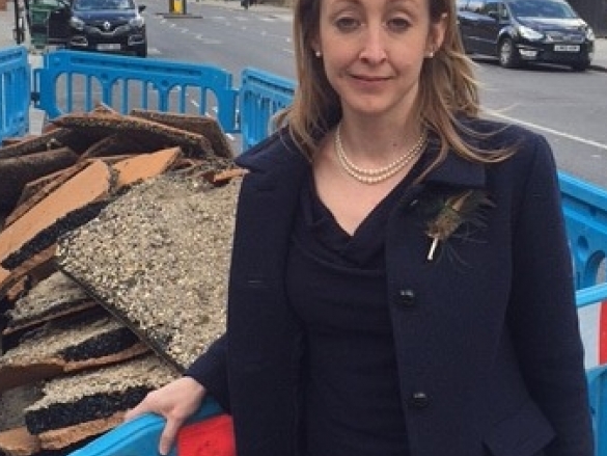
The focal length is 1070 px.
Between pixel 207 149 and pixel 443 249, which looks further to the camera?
pixel 207 149

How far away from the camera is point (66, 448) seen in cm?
343

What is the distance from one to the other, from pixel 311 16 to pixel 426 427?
730 mm

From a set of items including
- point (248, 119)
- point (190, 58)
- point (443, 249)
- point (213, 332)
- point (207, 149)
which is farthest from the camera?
point (190, 58)

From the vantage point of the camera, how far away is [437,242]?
173 centimetres

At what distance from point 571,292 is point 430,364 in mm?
292

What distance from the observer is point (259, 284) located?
1.81m

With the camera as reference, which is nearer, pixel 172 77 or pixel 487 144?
pixel 487 144

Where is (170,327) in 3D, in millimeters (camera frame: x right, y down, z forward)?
(-489, 367, 3932)

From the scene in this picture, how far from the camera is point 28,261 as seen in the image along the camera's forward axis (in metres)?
5.16

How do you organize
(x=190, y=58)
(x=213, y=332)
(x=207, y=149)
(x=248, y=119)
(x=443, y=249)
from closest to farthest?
(x=443, y=249) < (x=213, y=332) < (x=207, y=149) < (x=248, y=119) < (x=190, y=58)

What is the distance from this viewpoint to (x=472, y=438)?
1764 mm

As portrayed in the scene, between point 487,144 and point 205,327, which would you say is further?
point 205,327

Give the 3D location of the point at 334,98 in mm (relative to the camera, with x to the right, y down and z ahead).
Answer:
(57, -238, 1968)

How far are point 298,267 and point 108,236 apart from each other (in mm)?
3044

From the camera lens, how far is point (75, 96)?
1148 cm

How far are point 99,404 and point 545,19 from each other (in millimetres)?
21556

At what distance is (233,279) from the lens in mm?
1847

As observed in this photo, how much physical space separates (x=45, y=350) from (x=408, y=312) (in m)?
2.74

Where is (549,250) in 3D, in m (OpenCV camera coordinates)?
(0.40, 0.04, 1.78)

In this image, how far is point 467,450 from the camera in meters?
1.76

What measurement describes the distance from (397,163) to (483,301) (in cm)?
28

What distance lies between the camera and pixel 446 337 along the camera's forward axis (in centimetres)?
172
